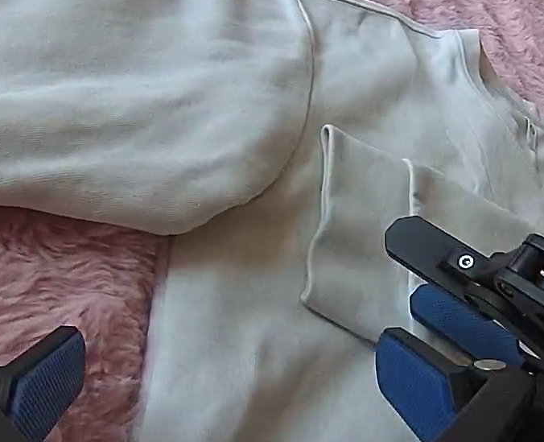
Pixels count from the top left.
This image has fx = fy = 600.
Query: Which one is closer up, the spot at pixel (414,171) or the spot at pixel (322,291)?
Options: the spot at pixel (414,171) | the spot at pixel (322,291)
Result: the spot at pixel (322,291)
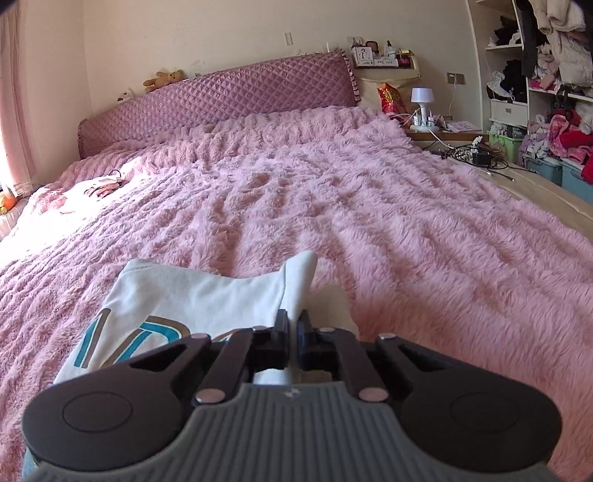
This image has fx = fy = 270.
Query: Which one is closer up, the spot at pixel (189,33) or the spot at pixel (204,144)?
Options: the spot at pixel (204,144) | the spot at pixel (189,33)
Result: the spot at pixel (204,144)
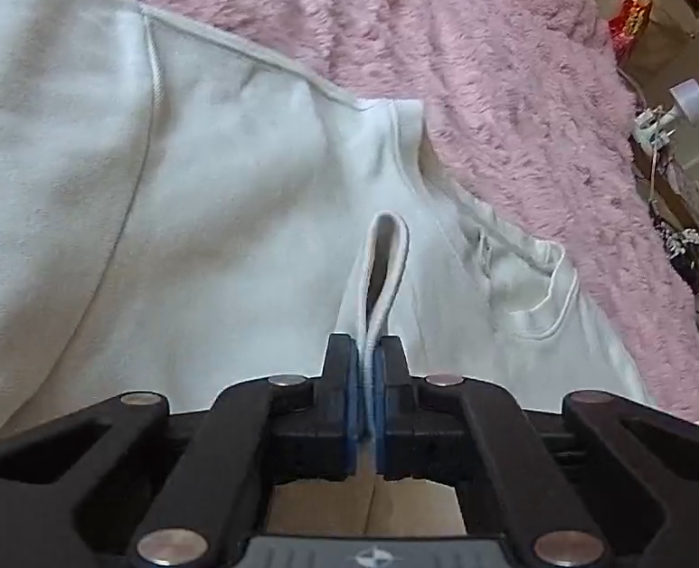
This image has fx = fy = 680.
Query: Which one is closer up, the spot at pixel (160,544) or the spot at pixel (484,152)?
Options: the spot at pixel (160,544) | the spot at pixel (484,152)
Result: the spot at pixel (160,544)
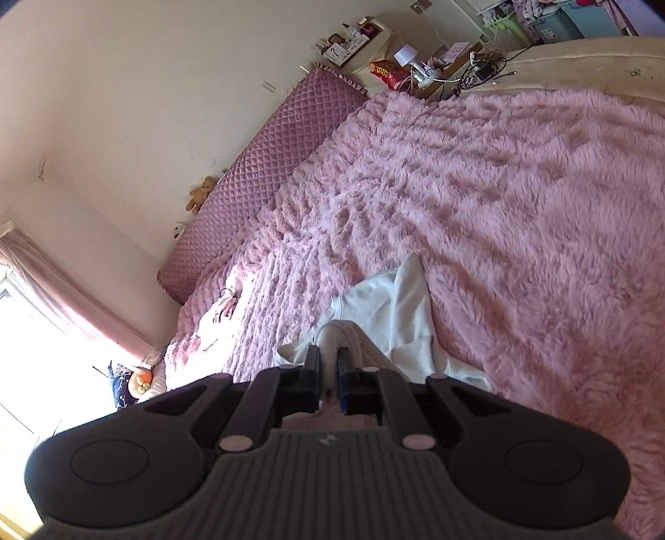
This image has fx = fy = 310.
Query: Which one is closer up, the spot at pixel (192,200) or the spot at pixel (496,255)?
Options: the spot at pixel (192,200) | the spot at pixel (496,255)
Result: the spot at pixel (496,255)
